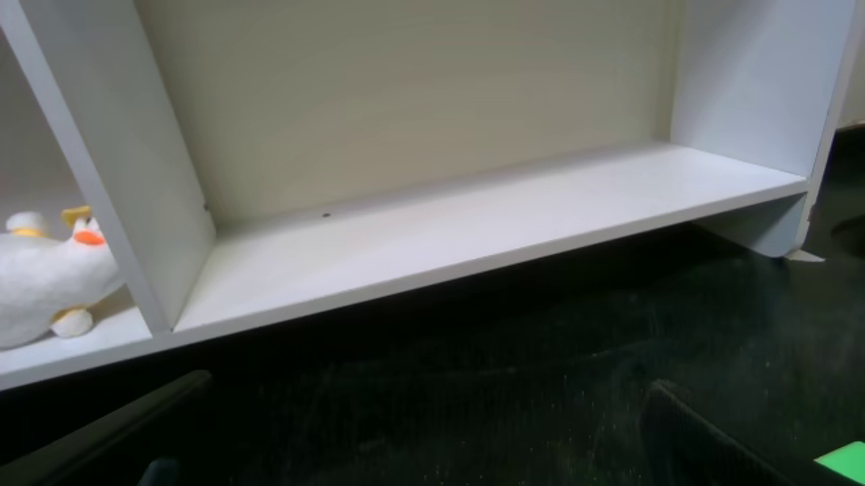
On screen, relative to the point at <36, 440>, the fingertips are higher.
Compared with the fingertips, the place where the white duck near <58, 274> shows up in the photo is higher.
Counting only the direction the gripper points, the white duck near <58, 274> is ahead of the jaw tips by 6.0 inches.
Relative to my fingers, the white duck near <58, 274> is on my left.
